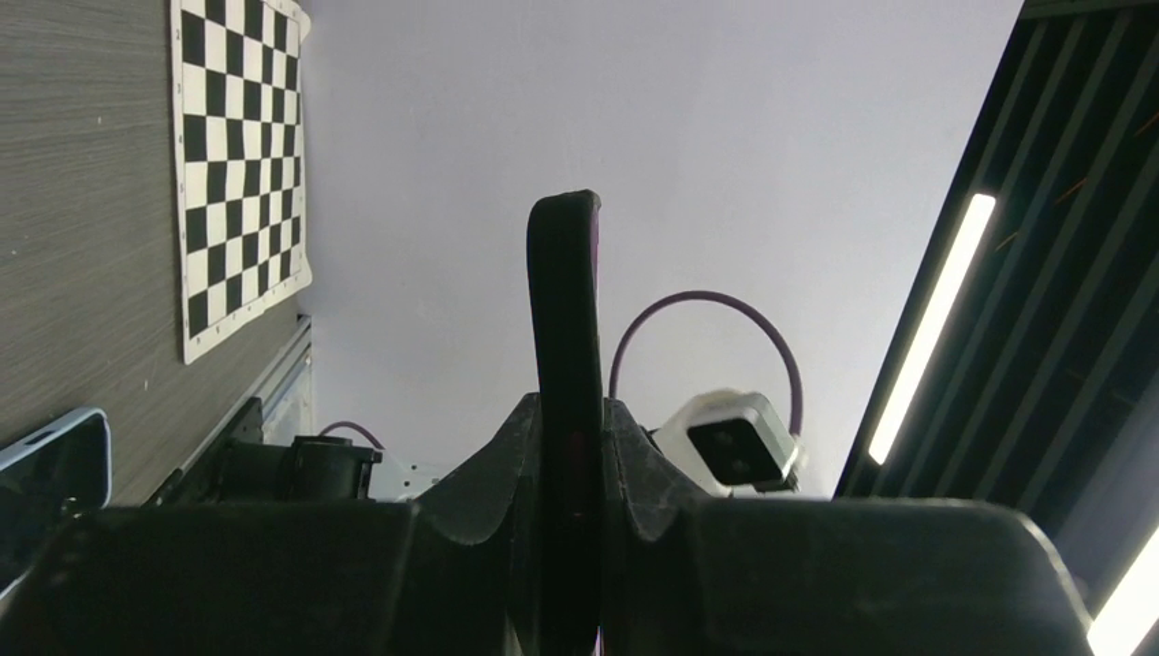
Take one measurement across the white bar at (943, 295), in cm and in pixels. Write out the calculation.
Actual size: about 121.7 cm
Edge pixels: (874, 461), (985, 196)
Apparent size = sqrt((985 - 874)^2 + (461 - 196)^2) = 287 px
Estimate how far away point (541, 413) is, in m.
0.11
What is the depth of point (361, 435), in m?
0.94
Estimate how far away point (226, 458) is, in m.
0.58
